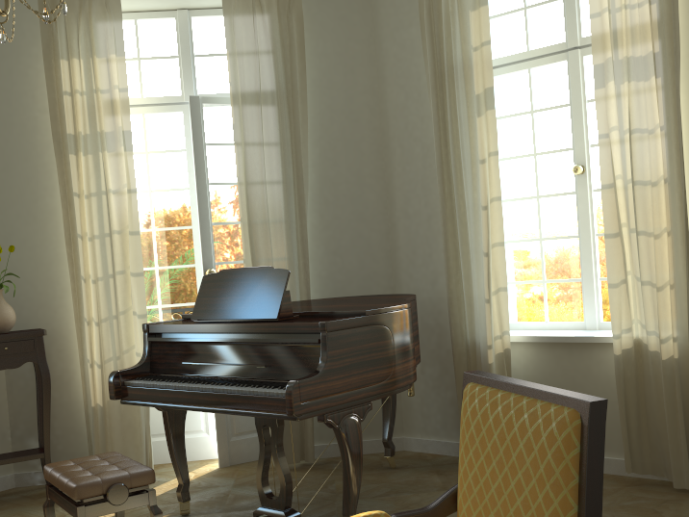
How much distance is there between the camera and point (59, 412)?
621cm

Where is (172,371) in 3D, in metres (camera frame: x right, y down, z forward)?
(-0.96, 0.63, 4.85)

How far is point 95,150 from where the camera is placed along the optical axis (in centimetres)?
605

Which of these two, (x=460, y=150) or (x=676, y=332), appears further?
(x=460, y=150)

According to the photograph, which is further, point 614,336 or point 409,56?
point 409,56

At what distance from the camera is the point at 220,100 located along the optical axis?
634 cm

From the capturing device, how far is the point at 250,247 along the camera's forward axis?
599 centimetres

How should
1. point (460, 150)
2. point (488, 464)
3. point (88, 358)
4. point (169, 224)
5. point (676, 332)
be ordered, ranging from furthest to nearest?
point (169, 224) → point (88, 358) → point (460, 150) → point (676, 332) → point (488, 464)

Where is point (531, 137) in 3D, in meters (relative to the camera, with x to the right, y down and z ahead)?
(1.28, -0.83, 5.79)

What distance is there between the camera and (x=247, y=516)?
16.2 feet

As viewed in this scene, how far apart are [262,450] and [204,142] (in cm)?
249

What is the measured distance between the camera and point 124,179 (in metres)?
6.13

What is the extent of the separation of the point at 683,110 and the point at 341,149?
247 centimetres

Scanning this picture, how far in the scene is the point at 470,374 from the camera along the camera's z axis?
8.02 feet

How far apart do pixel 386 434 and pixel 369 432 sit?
54cm

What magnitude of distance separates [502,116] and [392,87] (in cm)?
84

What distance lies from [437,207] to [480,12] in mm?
1339

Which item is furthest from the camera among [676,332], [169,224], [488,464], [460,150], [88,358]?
[169,224]

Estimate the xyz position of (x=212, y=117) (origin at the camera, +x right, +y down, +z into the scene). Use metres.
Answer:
(-0.96, -1.02, 6.32)

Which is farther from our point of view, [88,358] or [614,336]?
[88,358]

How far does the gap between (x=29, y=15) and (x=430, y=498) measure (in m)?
4.31

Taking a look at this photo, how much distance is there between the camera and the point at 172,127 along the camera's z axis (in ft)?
21.5

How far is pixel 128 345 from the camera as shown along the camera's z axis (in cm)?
612
